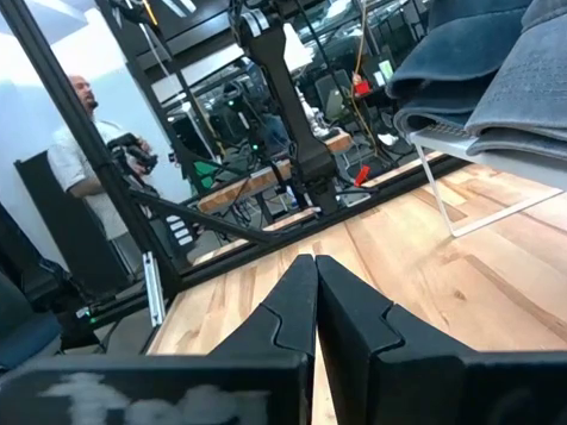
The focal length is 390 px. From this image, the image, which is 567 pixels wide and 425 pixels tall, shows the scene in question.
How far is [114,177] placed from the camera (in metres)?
0.759

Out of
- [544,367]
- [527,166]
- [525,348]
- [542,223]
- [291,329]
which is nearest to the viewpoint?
[544,367]

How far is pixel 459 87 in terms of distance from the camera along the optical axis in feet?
1.230

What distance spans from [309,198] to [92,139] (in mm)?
438

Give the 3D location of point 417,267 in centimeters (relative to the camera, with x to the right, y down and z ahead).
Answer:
(17.8, 7.3, 51.8)

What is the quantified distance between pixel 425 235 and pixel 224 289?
0.379 m

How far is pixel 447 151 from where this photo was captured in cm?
41.0

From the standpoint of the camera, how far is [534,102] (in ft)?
0.736

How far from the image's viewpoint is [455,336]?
37.9 cm

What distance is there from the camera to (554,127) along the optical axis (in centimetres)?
21.2

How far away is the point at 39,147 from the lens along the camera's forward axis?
9.906 feet

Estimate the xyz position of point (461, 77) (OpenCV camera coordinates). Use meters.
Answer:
(0.168, -0.127, 0.365)

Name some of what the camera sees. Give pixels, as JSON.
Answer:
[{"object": "person", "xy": [68, 157]}]

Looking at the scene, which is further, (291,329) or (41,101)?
(41,101)

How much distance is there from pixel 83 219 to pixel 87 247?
0.660 feet

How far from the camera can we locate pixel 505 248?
1.545 feet

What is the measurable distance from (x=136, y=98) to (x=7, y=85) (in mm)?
967

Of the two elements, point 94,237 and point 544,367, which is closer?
point 544,367
